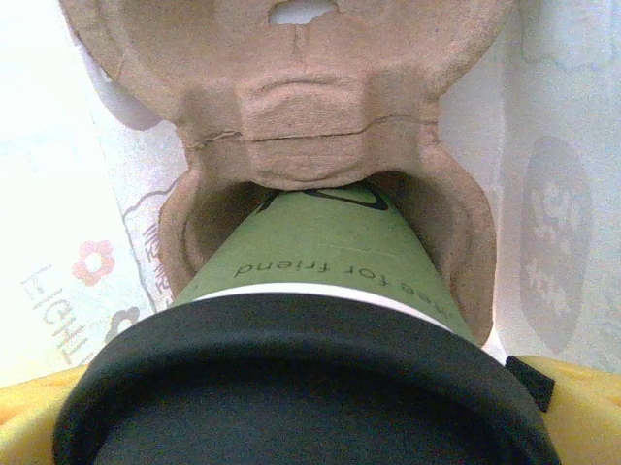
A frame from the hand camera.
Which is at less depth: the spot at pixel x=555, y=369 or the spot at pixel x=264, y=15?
The spot at pixel x=555, y=369

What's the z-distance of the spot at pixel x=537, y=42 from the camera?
13.2 centimeters

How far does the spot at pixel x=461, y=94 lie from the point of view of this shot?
14.1 centimeters

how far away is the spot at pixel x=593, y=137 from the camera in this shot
14.4 centimeters

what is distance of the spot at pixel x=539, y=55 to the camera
13.4 centimeters

